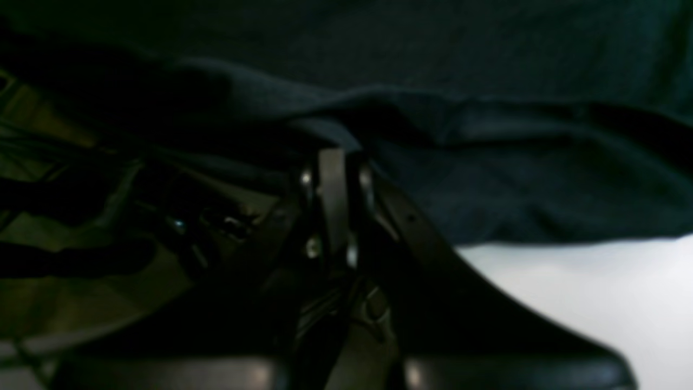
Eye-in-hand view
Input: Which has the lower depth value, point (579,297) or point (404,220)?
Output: point (404,220)
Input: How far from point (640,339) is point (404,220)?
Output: approximately 13.9 cm
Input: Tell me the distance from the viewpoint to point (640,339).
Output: approximately 13.0 cm
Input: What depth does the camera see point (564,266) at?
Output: approximately 13.7 cm
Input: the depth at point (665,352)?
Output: approximately 12.7 cm
